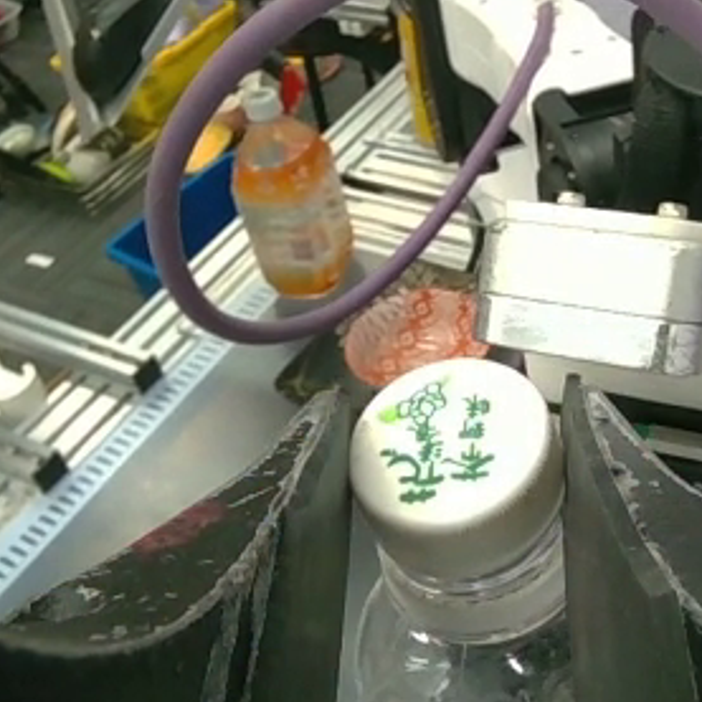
1. To move the view from the cap at (x=454, y=465) over to the bottle at (x=287, y=181), should the frame pan left or right?
A: right
B: left
B
2. A laser rangefinder at the camera fires one pulse that strikes both the bottle at (x=287, y=181) and the cap at (x=454, y=465). Does the reflection off the bottle at (x=287, y=181) come back earlier?
A: yes
B: no
B
3. If the cap at (x=454, y=465) were turned to face the bottle at (x=287, y=181), would it be facing to the left or right in the photo?
A: left
B: right
A
4. Towing the bottle at (x=287, y=181) and the cap at (x=454, y=465) away from the lens together, is the bottle at (x=287, y=181) the trailing one?
A: no
B: yes
A
